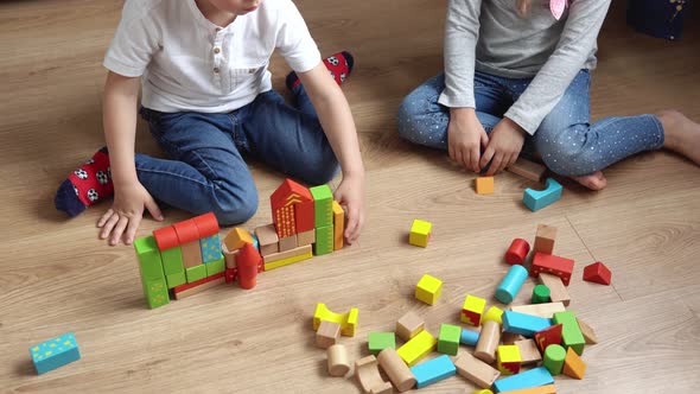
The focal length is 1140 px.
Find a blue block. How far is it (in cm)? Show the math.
Location: (55, 353)
Edges: (33, 361), (77, 344)
Span in the image = √((77 − 33)² + (361 − 344)²) = 47 px
Actual span ≈ 5.4 cm
Distance = focal length × actual span / span in the image = 1140 × 5.4 / 47 = 131.0 cm
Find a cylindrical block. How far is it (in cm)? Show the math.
Location: (488, 342)
Edges: (483, 361), (492, 321)
Span in the image = √((492 − 483)² + (361 − 321)²) = 41 px
Actual span ≈ 4.9 cm
Distance = focal length × actual span / span in the image = 1140 × 4.9 / 41 = 136.2 cm
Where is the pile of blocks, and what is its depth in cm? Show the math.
Location: (239, 250)
Edges: (141, 277), (343, 213)
Span in the image = √((343 − 141)² + (277 − 213)²) = 212 px
Actual span ≈ 25.7 cm
Distance = focal length × actual span / span in the image = 1140 × 25.7 / 212 = 138.2 cm
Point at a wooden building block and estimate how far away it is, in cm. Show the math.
Location: (433, 370)
Edges: (415, 377), (453, 363)
Span in the image = √((453 − 415)² + (377 − 363)²) = 40 px
Actual span ≈ 4.7 cm
Distance = focal length × actual span / span in the image = 1140 × 4.7 / 40 = 133.9 cm
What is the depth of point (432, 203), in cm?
155.3
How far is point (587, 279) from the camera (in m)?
1.436
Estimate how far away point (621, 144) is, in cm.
158.6
